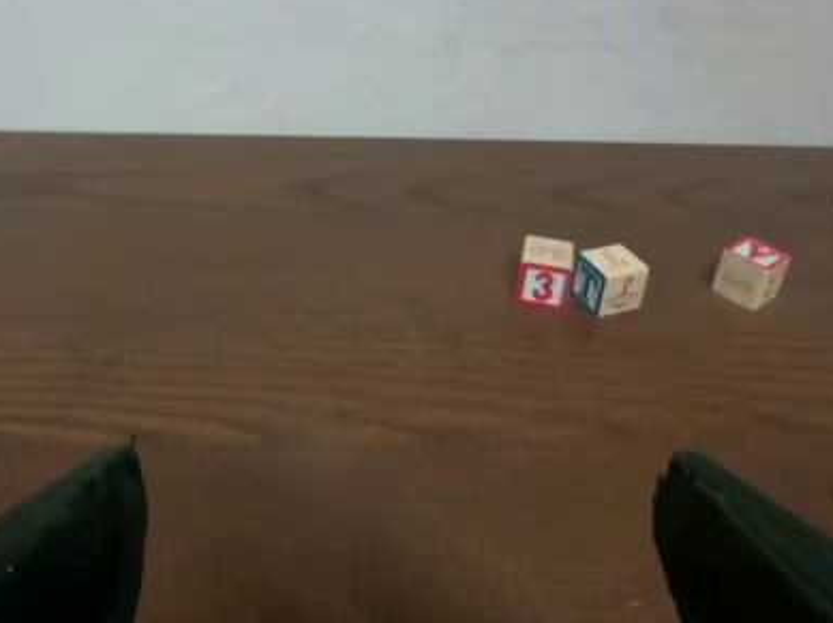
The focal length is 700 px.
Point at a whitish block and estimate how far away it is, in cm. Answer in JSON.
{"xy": [609, 270], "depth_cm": 39.0}
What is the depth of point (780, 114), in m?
0.612
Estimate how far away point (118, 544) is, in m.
0.087
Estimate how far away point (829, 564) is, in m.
0.063
